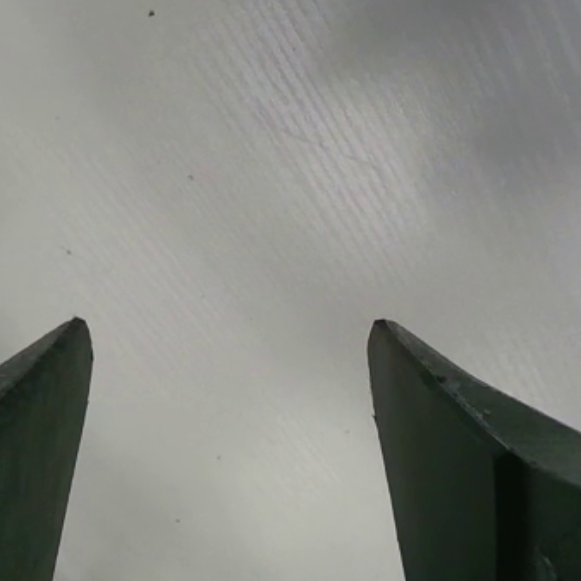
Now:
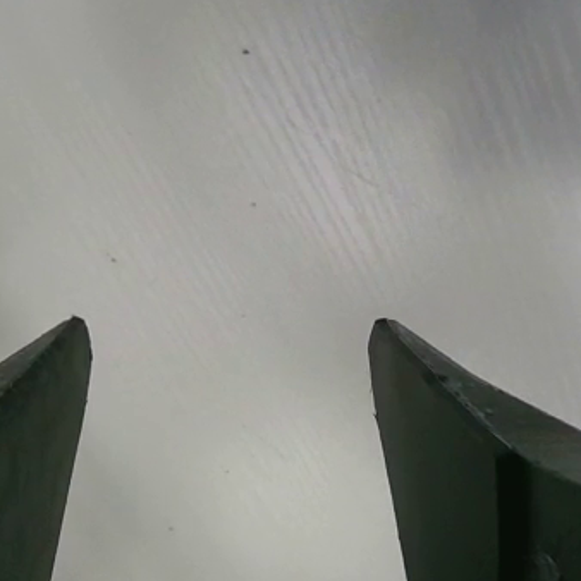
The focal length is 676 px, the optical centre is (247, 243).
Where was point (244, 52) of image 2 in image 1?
[149, 13]
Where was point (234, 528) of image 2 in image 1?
[237, 515]
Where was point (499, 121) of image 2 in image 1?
[419, 52]
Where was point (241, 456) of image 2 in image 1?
[229, 441]
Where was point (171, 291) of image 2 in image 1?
[128, 278]
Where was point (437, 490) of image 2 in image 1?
on the gripper
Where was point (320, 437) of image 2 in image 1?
[301, 414]
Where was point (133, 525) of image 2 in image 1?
[141, 519]
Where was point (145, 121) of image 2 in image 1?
[68, 101]
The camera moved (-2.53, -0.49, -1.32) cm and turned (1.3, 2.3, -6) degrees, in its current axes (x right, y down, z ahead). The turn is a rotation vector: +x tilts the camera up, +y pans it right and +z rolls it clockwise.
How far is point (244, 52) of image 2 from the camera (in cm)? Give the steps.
Match in image 1: (149, 13)
Lens distortion: small
Without the rotation = (149, 13) rotated by (-1.3, -2.3, 6) degrees = (146, 18)
Parallax in x = 146 − 244 = -98 px
Pixels from centre = 146 − 247 = -101 px
Depth = (focal length × move right − pixels from centre × move ahead) / parallax = (676 × (-2.53) − (-101) × (-1.32)) / (-98) = (-1710.28 − 133.32) / (-98) = -1843.6 / (-98) = 18.8 cm
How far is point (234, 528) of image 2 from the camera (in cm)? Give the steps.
Match in image 1: (237, 515)
Lens distortion: small
Without the rotation = (237, 515) rotated by (-1.3, -2.3, 6) degrees = (180, 530)
Parallax in x = 180 − 234 = -54 px
Pixels from centre = 180 − 247 = -67 px
Depth = (focal length × move right − pixels from centre × move ahead) / parallax = (676 × (-2.53) − (-67) × (-1.32)) / (-54) = (-1710.28 − 88.44) / (-54) = -1798.72 / (-54) = 33.3 cm
